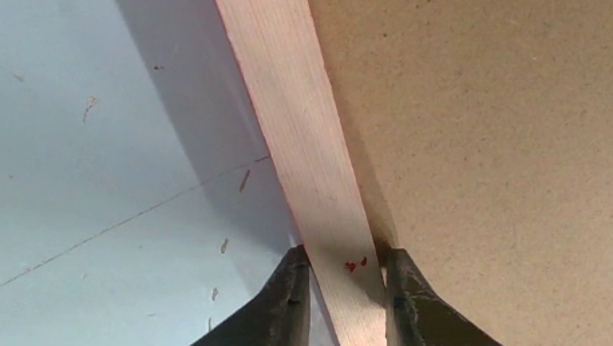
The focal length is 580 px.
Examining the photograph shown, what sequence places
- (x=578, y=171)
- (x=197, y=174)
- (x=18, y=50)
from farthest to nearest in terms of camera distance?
(x=578, y=171)
(x=197, y=174)
(x=18, y=50)

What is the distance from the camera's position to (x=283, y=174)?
13.4 centimetres

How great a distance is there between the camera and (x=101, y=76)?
4.80 inches

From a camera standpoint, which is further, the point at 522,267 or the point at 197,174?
the point at 522,267

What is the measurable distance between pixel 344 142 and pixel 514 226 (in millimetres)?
60

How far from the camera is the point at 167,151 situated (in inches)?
5.24

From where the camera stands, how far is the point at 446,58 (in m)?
0.136

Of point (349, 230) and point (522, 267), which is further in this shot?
point (522, 267)

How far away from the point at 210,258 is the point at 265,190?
2.3 centimetres

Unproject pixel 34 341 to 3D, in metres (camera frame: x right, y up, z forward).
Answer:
(-0.068, -0.043, 0.150)

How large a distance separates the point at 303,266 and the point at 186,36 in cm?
5.8

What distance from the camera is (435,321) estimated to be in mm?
94

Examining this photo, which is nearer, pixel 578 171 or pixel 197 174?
pixel 197 174

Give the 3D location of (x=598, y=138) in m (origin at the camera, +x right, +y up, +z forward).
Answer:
(0.082, 0.010, 0.154)

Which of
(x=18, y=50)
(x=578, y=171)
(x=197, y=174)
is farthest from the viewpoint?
(x=578, y=171)

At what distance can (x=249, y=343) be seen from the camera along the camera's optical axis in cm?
8.7

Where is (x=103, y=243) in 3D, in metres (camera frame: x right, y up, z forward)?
(-0.048, -0.017, 0.141)

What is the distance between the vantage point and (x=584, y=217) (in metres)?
0.166

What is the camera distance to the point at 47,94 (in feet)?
0.397

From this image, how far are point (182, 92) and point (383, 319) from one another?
66 millimetres

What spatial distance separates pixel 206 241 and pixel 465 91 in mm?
74

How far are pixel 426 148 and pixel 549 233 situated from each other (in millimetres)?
52

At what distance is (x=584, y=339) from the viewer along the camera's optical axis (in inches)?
7.41
